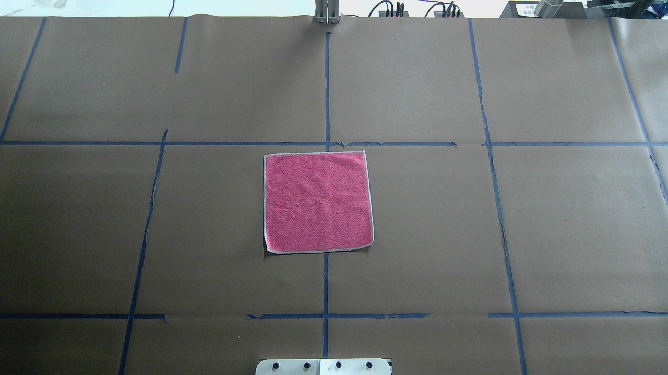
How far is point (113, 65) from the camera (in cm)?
97.6
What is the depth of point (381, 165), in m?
0.880
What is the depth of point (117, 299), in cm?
76.0
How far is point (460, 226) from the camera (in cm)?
82.6
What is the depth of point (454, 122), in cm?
92.7
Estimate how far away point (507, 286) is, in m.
0.784
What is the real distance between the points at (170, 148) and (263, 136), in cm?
22.6
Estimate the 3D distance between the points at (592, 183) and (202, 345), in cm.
94.4
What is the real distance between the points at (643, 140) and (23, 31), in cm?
166.3
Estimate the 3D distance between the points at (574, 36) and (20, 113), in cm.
148.2
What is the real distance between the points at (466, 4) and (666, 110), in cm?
63.6
